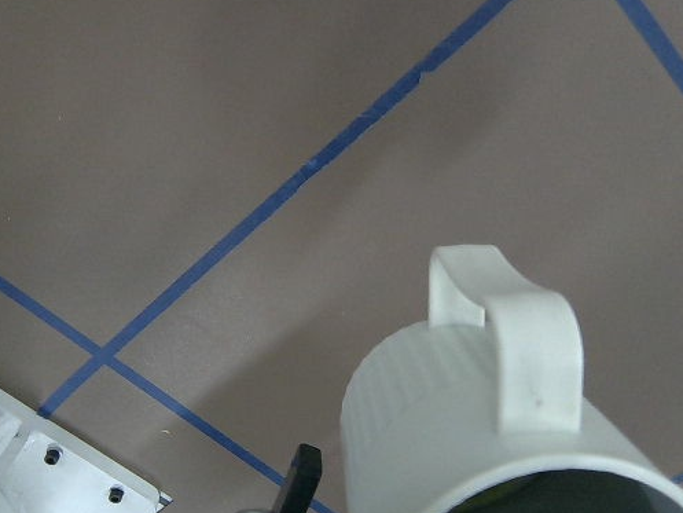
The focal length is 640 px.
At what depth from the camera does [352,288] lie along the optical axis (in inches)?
16.54

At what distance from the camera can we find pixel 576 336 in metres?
0.157

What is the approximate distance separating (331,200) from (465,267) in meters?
0.207

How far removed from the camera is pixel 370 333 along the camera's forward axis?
438 mm

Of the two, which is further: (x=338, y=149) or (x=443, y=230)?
(x=443, y=230)

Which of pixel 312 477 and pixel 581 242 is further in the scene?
pixel 581 242

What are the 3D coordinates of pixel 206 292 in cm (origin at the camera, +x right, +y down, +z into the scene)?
(-8.9, 2.4, 42.0)

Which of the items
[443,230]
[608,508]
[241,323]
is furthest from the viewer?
[241,323]

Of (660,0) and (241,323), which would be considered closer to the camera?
(660,0)

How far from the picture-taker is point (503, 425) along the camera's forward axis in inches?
6.21

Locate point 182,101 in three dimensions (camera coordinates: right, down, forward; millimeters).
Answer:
(-90, -88, 357)

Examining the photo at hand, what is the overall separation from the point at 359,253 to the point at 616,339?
7.46 inches

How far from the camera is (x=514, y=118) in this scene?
0.367 meters

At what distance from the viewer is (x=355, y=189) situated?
1.267 feet

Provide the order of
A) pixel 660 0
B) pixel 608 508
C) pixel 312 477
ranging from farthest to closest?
pixel 660 0 > pixel 312 477 > pixel 608 508

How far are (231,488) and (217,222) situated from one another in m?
0.238

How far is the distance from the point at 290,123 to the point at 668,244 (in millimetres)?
248

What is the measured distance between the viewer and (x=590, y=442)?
153mm

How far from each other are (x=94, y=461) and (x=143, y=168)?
245 millimetres

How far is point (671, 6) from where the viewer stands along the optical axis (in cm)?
33.9

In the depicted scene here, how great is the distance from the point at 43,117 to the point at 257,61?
0.129m

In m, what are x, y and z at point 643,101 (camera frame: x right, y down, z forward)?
(0.170, -0.087, 0.364)

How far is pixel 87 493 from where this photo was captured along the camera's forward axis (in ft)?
1.628
